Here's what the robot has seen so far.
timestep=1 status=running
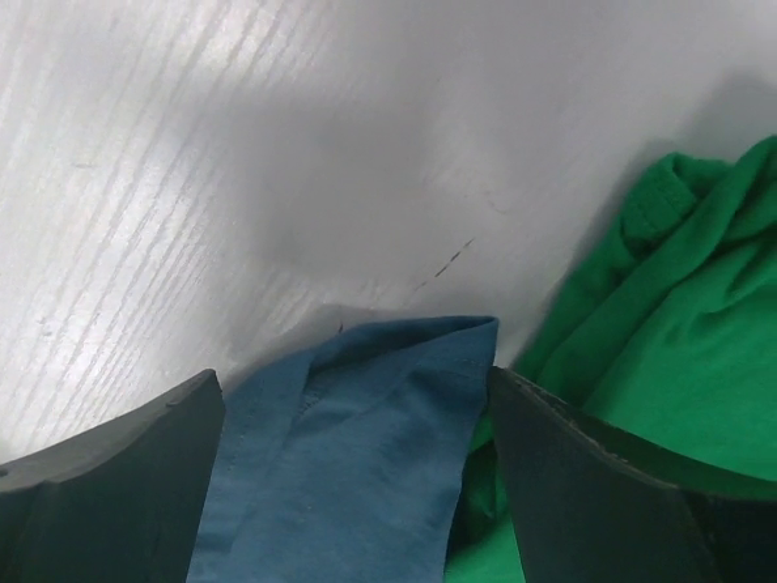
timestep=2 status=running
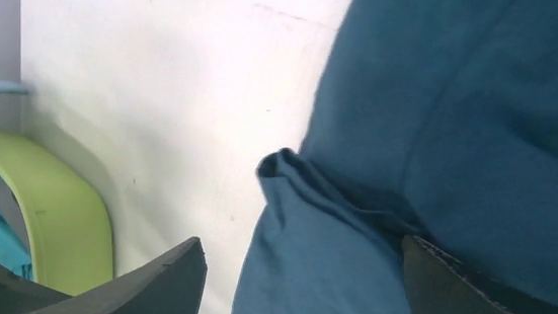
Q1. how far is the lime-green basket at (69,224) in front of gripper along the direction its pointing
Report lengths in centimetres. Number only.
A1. 12.7

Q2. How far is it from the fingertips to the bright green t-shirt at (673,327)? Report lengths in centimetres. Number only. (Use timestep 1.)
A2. 8.6

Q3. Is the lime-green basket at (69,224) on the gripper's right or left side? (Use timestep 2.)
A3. left

